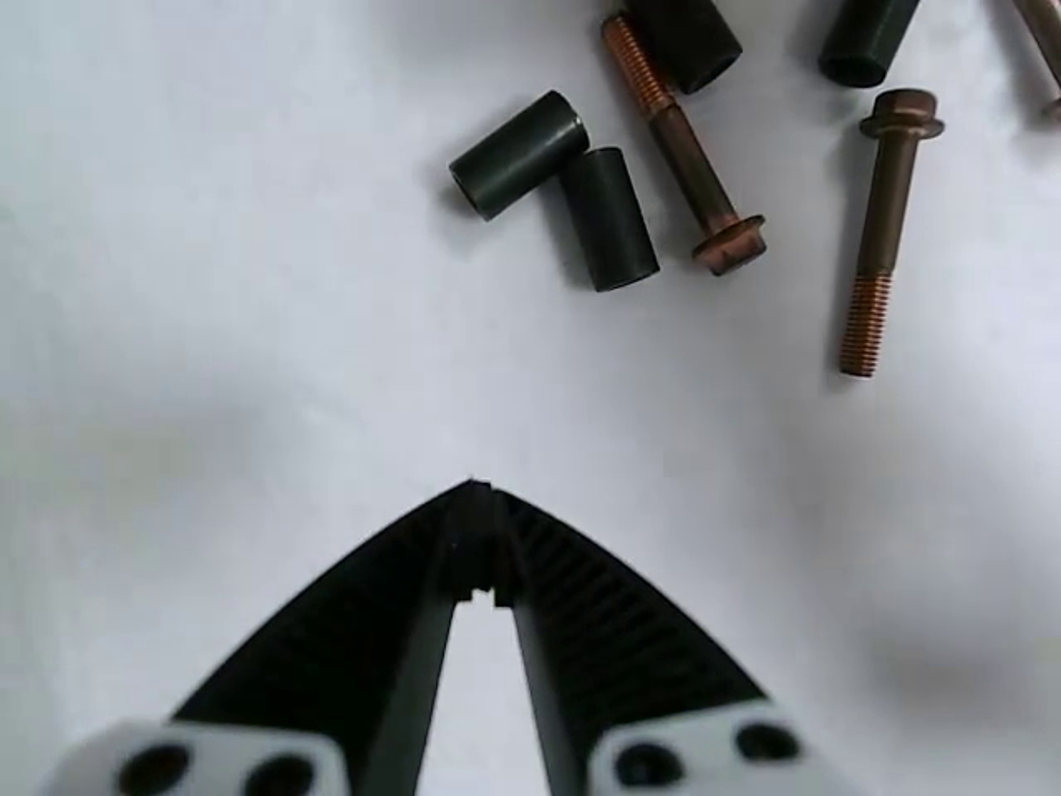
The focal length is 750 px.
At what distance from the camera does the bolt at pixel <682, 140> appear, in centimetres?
19.8
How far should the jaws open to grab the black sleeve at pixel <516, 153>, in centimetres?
1.7
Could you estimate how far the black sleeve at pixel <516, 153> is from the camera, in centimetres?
19.2
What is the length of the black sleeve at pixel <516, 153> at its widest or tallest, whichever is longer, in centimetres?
3.6
